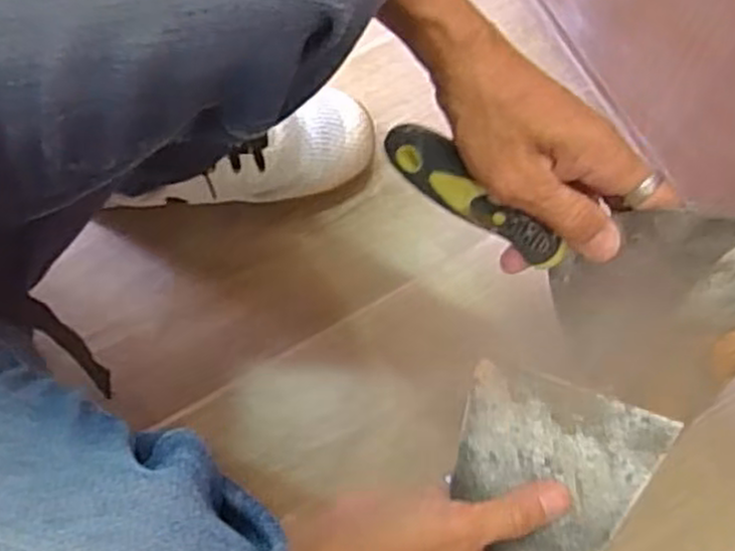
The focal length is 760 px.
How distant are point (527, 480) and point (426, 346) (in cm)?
20.8

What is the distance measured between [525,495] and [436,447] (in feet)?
0.554

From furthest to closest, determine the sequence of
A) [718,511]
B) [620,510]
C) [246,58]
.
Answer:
1. [718,511]
2. [620,510]
3. [246,58]

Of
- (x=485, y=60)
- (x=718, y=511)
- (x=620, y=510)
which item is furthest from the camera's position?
(x=718, y=511)

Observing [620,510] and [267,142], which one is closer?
[620,510]

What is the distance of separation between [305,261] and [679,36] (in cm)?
31.8

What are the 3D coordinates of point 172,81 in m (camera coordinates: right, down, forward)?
(-0.059, -0.059, 0.235)

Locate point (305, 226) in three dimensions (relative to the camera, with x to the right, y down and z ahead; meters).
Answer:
(-0.051, -0.040, 0.631)

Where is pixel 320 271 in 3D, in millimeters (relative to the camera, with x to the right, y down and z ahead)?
(-38, -3, 618)

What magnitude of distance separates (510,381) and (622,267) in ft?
0.285

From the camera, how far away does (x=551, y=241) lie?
371mm

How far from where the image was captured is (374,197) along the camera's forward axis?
2.070 feet

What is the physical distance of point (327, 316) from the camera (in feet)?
1.983

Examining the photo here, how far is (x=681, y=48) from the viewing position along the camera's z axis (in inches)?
18.71

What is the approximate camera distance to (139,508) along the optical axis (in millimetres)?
175

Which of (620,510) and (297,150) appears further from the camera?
(297,150)

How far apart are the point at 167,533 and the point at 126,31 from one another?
13.7 cm

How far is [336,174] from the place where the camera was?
0.596 m

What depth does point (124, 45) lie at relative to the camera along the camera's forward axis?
224mm

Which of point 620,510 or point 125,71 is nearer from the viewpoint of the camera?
point 125,71

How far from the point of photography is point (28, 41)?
23.7 centimetres

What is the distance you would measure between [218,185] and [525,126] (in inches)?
11.73

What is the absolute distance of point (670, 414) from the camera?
0.376 metres
